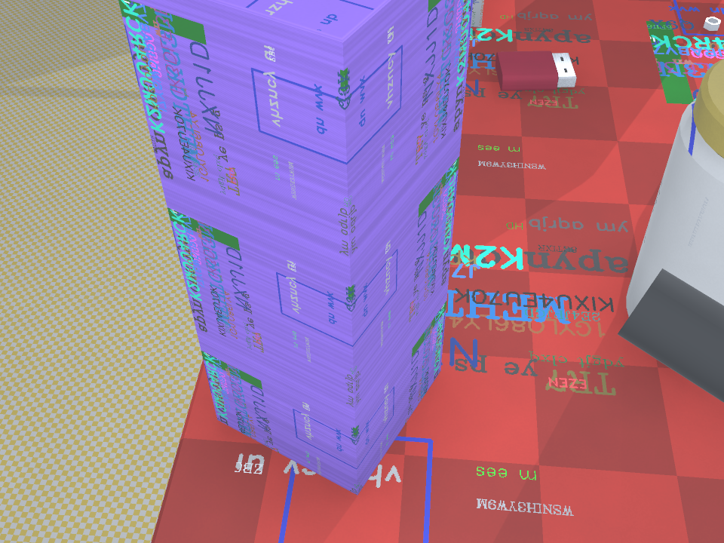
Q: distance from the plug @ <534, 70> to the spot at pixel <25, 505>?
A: about 98.8 cm
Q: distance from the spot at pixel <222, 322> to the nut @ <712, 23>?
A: about 43.8 cm
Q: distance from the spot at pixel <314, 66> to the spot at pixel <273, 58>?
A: about 1.2 cm
